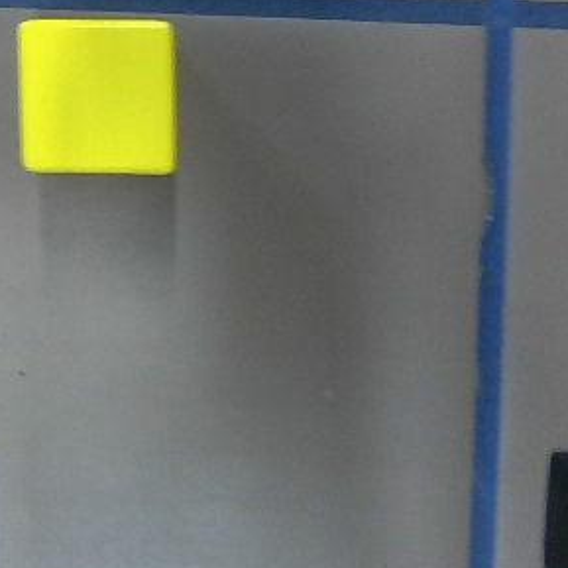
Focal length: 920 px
<question>What width must the gripper clear to close on the yellow block at (95, 75)? Report lengths in centimeters.</question>
<answer>4.9 centimetres</answer>
